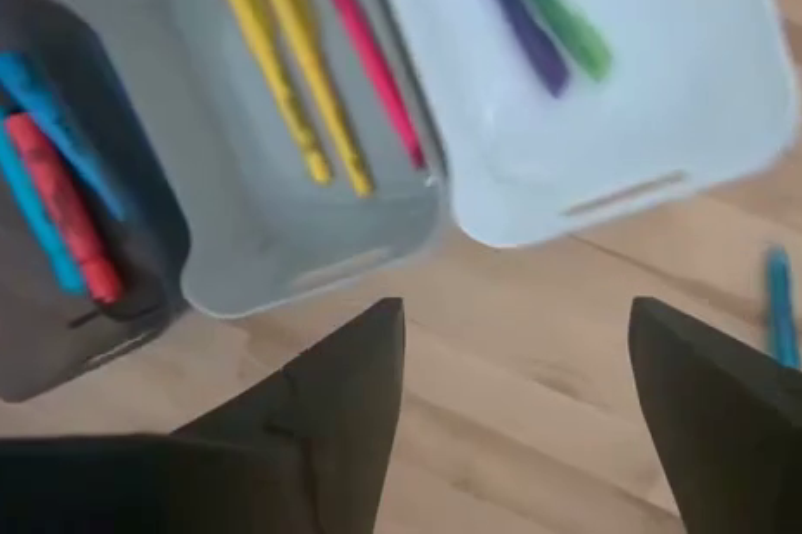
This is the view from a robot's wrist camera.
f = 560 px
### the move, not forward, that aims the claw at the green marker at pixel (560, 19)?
Right: 35 mm, up: 54 mm.

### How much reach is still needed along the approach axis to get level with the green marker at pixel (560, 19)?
202 mm.

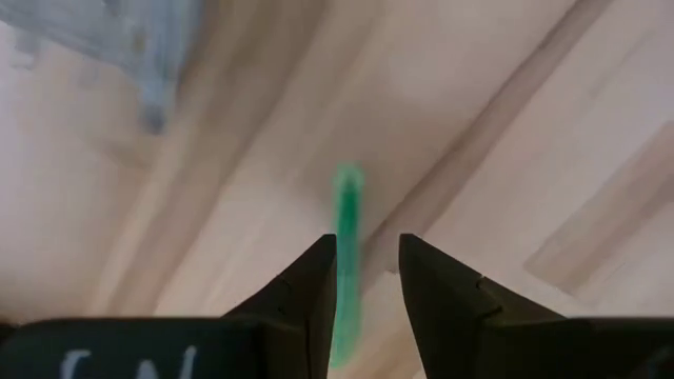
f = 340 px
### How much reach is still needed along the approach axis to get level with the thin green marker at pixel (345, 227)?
20 mm.

